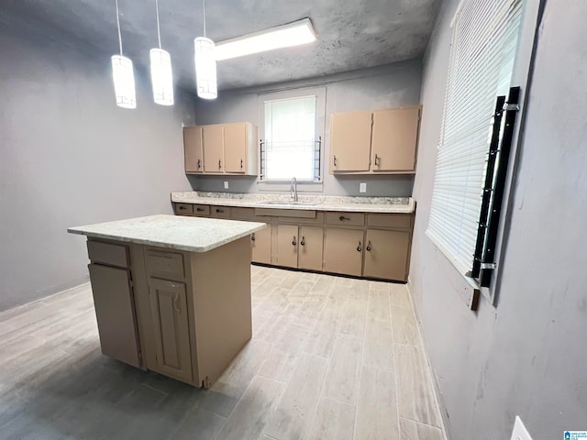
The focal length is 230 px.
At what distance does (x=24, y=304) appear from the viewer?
2.12 metres

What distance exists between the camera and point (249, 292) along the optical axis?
169 centimetres

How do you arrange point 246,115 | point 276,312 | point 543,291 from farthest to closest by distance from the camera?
point 246,115 → point 276,312 → point 543,291

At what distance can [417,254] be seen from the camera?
7.35ft

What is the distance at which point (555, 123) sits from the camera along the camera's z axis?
58 cm

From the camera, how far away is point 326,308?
2193mm

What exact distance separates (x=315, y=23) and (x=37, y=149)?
111 inches

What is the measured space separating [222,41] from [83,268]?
286cm

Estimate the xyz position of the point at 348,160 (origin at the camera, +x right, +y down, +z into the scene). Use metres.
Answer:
(0.70, -0.76, 2.97)

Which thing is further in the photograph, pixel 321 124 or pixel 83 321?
pixel 321 124

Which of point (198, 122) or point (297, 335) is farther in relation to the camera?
point (198, 122)

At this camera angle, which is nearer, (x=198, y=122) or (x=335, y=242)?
(x=335, y=242)

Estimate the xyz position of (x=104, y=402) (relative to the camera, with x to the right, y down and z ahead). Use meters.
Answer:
(-1.02, 0.99, 1.24)

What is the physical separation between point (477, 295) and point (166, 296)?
1.46m

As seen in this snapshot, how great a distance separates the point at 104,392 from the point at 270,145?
3.26 metres

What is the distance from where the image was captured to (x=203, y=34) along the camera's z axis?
2244mm

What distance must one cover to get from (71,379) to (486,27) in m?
2.87

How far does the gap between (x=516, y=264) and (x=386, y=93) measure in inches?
115

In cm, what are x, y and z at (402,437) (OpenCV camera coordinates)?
(51, 103, 109)

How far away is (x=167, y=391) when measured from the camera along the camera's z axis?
1.32 m

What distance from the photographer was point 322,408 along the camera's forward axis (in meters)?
1.22

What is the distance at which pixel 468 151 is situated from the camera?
3.78 feet

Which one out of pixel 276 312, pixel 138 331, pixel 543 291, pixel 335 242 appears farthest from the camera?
pixel 335 242
